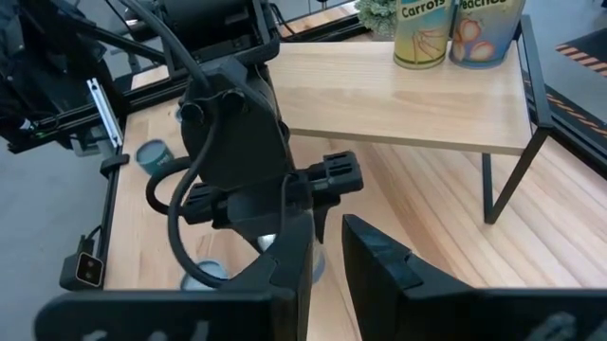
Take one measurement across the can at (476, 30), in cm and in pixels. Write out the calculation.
Real size ≈ 6.4 cm
Endpoints: (453, 27), (512, 36)
Size in pixels = √((512 − 453)² + (36 − 27)²) = 60 px
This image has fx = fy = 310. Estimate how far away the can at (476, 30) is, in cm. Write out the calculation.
Depth = focal length × real size / size in pixels = 310 × 6.4 / 60 = 33.1 cm
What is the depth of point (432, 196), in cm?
44.3
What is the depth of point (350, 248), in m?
0.09
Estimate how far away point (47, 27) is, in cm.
56.1
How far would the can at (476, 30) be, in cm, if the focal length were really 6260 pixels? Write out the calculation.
Depth = focal length × real size / size in pixels = 6260 × 6.4 / 60 = 667.7 cm
